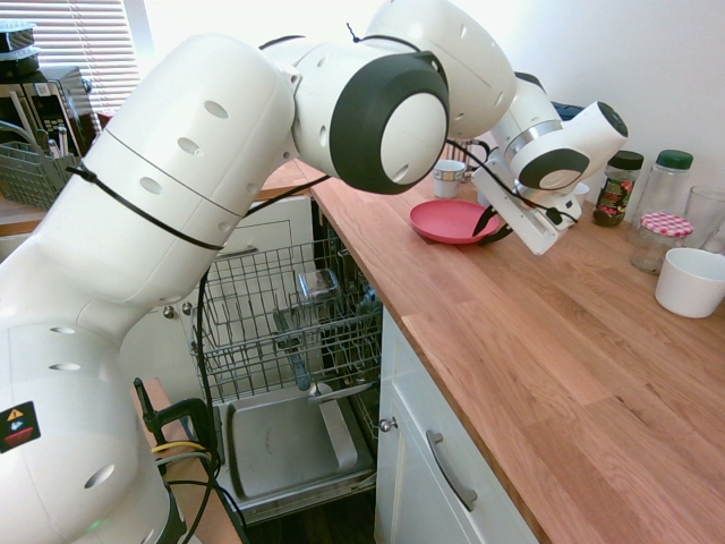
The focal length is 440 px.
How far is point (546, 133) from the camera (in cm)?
61.3
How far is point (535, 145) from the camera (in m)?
0.615
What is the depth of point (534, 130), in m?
0.619
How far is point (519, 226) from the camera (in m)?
0.807
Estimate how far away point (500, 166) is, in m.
0.789
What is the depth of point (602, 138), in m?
0.624
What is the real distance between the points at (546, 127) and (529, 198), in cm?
15.4
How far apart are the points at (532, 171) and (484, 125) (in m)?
0.199
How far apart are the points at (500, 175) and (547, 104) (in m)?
0.172
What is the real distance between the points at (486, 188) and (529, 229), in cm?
11.0
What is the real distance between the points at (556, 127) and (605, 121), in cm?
7.0
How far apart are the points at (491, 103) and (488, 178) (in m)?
0.396
